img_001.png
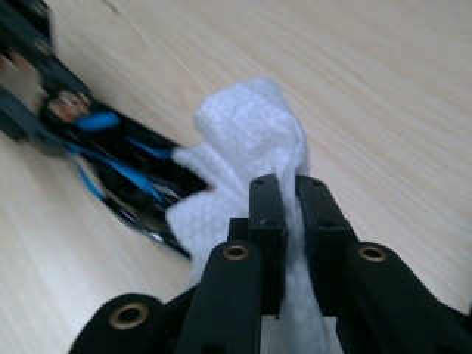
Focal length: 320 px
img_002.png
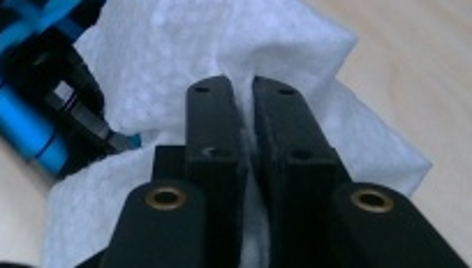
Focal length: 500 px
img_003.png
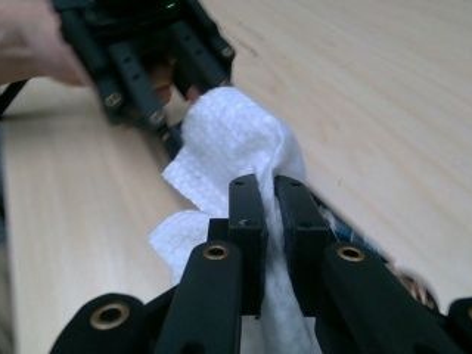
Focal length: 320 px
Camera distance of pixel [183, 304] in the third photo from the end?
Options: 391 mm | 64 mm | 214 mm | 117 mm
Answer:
64 mm
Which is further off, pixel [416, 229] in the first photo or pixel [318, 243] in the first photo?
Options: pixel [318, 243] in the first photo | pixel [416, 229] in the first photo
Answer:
pixel [416, 229] in the first photo
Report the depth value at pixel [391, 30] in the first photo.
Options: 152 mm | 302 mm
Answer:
302 mm
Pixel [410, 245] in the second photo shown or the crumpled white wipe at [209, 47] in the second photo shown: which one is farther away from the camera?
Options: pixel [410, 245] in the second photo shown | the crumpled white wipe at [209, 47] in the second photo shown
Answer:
the crumpled white wipe at [209, 47] in the second photo shown
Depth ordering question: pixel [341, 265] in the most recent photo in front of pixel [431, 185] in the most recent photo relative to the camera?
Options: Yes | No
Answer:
Yes
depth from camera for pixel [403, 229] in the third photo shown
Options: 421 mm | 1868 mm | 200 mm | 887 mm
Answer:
200 mm
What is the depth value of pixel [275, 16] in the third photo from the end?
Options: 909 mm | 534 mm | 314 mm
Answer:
314 mm
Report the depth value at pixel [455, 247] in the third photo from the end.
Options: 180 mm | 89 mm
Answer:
180 mm
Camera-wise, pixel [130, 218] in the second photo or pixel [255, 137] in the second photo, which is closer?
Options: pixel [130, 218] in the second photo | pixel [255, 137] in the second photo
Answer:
pixel [130, 218] in the second photo
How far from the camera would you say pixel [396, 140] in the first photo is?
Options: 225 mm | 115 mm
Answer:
225 mm
